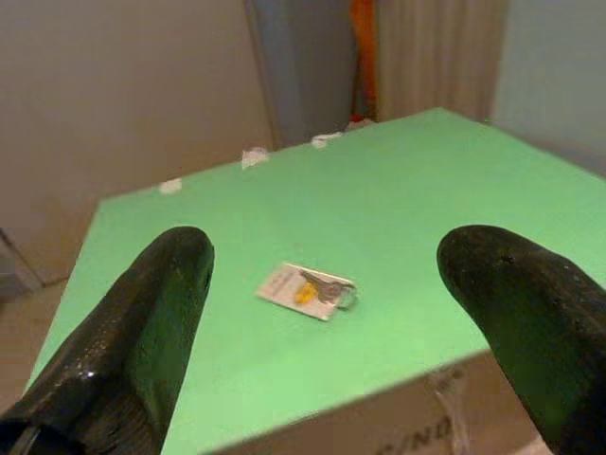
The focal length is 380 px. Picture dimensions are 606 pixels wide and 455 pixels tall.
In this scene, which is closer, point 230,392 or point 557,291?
point 557,291

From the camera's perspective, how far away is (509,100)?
0.534m

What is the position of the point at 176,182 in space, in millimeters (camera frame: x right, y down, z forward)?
(-206, -67, 626)

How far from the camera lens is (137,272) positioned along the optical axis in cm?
7.5

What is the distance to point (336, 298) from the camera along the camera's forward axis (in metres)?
0.344

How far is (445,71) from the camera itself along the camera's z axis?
810 millimetres

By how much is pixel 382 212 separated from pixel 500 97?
0.898 feet

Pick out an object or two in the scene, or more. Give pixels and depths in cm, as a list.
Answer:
- keys (309, 289): 35.8 cm

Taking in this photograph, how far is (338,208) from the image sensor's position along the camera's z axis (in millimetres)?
470

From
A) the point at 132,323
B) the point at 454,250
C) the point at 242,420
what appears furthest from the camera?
the point at 242,420

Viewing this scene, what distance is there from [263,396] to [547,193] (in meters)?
0.364

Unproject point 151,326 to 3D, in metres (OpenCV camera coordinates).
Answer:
(-0.026, 0.017, 0.065)

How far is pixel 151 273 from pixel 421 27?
913mm

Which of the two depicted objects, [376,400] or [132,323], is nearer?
[132,323]

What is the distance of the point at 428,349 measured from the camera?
0.291 metres

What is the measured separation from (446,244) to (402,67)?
922 millimetres

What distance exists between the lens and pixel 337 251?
40.0 cm

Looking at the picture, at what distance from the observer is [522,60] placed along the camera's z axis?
0.498 meters
